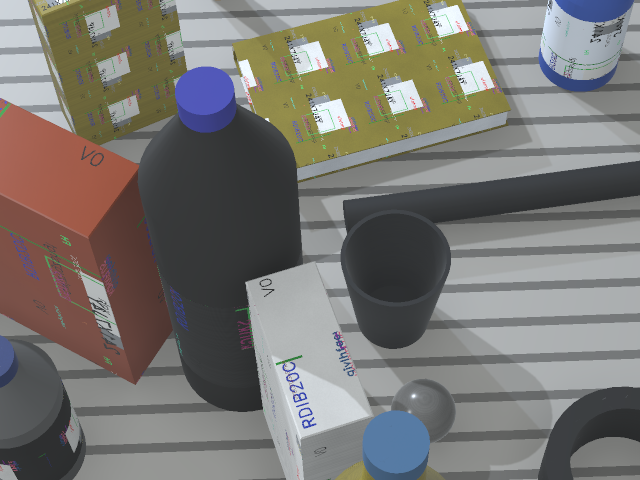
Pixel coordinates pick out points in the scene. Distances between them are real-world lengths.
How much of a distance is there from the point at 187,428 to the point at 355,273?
0.504ft

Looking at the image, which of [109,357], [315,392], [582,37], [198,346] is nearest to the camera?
[315,392]

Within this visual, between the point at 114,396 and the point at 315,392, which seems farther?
the point at 114,396

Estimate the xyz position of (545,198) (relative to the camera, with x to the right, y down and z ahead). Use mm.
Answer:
(161, -30, 1039)

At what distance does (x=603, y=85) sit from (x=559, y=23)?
0.263 ft

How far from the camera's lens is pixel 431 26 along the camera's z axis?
111.6 cm

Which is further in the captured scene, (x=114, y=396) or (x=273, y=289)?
(x=114, y=396)

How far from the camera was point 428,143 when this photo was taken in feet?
3.558

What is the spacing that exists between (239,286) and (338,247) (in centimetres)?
22.6

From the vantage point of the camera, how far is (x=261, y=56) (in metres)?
1.105

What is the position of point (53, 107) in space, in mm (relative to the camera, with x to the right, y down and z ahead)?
(-203, -101, 1111)

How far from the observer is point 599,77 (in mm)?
1097

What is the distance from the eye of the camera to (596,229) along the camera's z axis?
3.441ft

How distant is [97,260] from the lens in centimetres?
84.4

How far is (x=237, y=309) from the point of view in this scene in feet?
2.796

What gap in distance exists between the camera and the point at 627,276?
103.0 cm

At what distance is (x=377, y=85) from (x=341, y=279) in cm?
15.7
